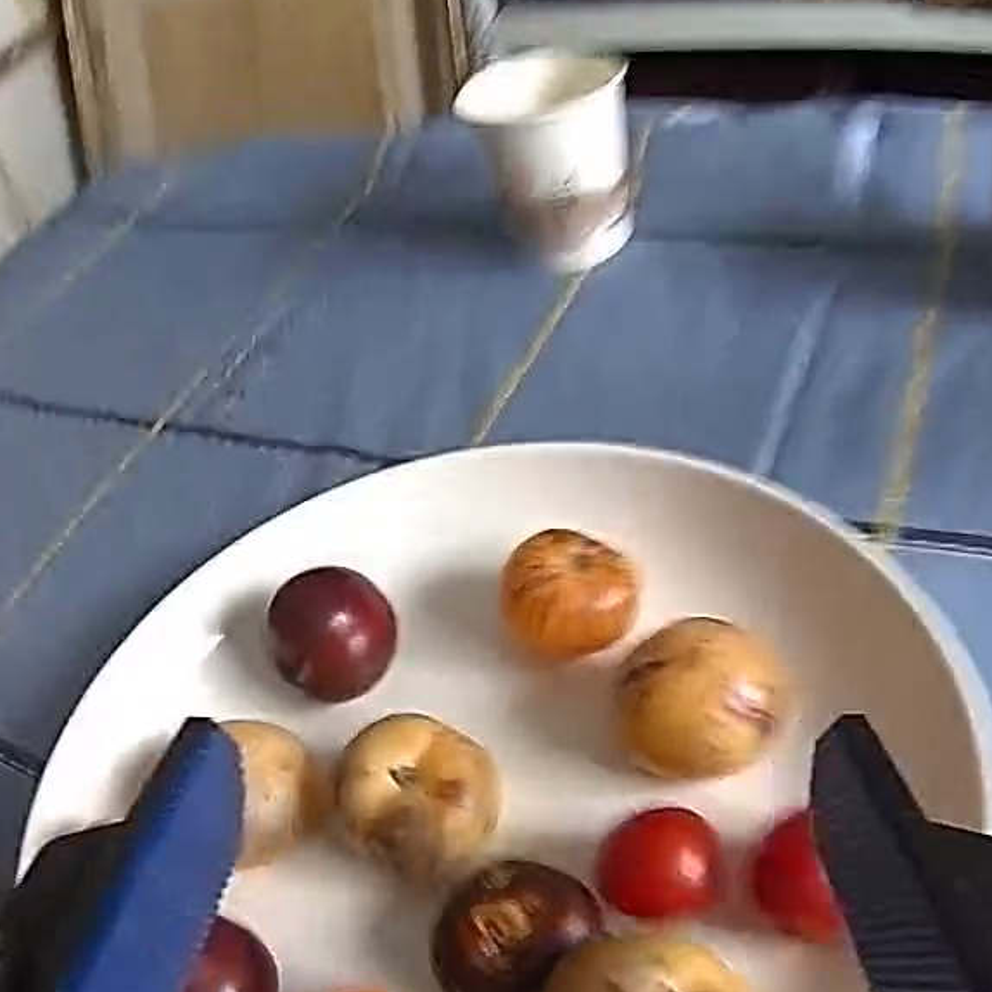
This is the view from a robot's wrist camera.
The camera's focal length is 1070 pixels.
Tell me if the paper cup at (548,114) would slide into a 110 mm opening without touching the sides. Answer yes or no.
Yes
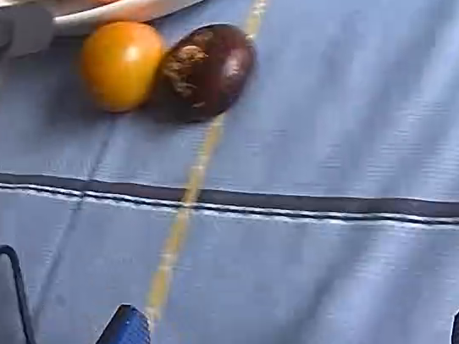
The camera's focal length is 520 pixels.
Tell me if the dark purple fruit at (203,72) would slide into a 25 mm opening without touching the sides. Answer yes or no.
No
